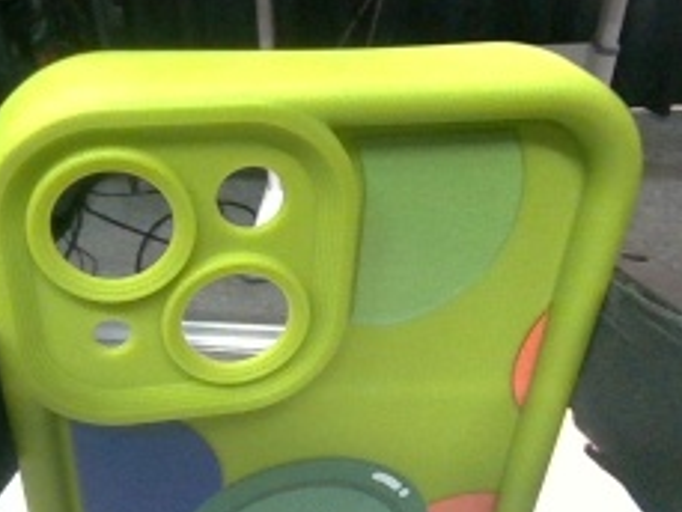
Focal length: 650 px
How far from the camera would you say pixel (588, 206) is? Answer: roughly 7.9 cm
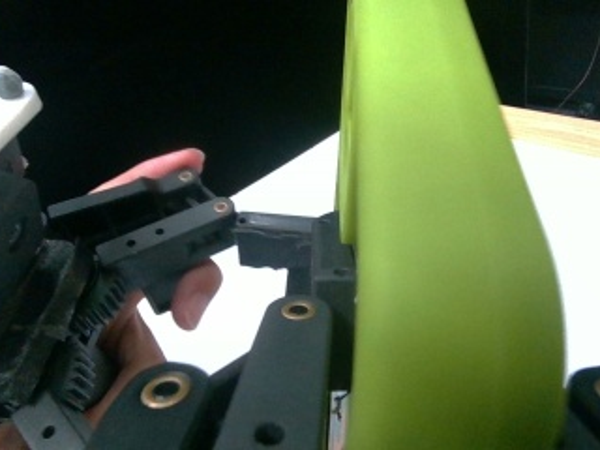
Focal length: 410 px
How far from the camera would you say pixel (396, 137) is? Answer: roughly 6.3 cm
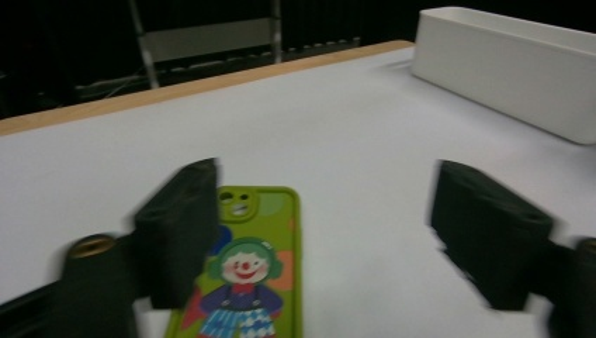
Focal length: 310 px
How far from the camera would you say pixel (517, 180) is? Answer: roughly 29.6 cm
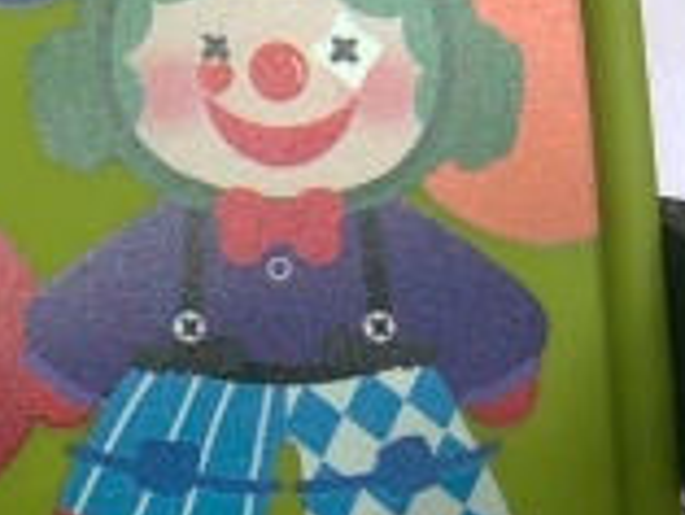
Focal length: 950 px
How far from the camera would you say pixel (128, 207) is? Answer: roughly 8.2 cm
